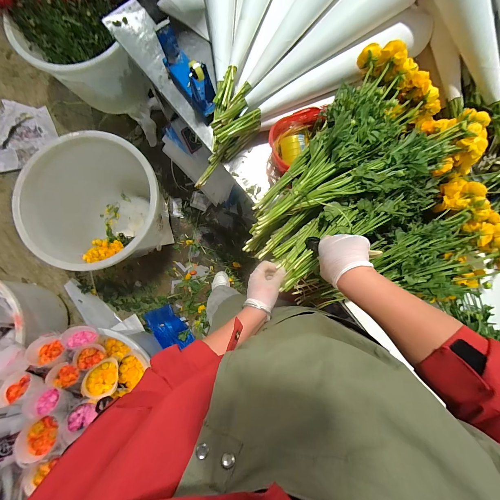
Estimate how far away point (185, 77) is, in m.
0.557
